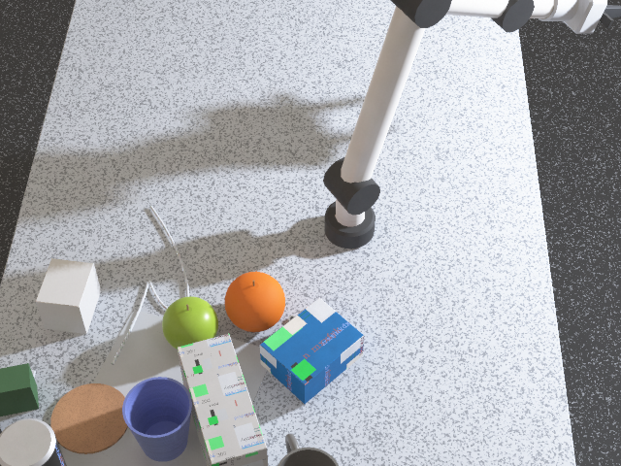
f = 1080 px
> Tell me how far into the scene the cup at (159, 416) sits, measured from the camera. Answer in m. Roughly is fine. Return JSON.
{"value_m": 1.3}
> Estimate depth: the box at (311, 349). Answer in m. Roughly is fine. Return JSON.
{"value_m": 1.4}
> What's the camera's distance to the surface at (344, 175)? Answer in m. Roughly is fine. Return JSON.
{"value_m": 1.4}
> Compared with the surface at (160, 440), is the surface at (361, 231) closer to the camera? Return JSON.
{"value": false}
